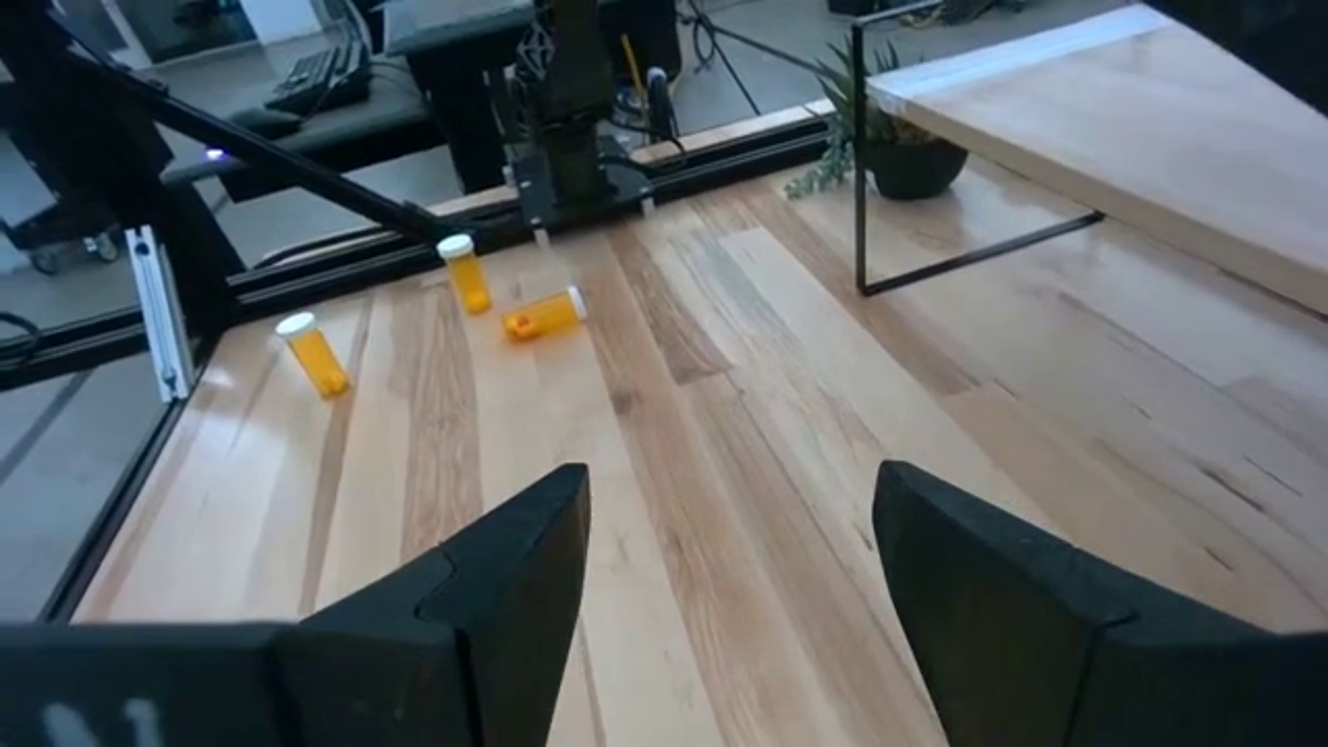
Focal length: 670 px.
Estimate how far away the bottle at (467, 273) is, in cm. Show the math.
Physical span ≈ 6.5 cm
Endpoints: (450, 236), (484, 310)
Span in pixels = sqrt((484 - 450)^2 + (310 - 236)^2) = 81 px
Depth = focal length * physical span / span in pixels = 670 * 6.5 / 81 = 53.8 cm
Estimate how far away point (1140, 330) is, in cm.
40.0
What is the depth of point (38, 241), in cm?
328.4
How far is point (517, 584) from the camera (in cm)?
6.9
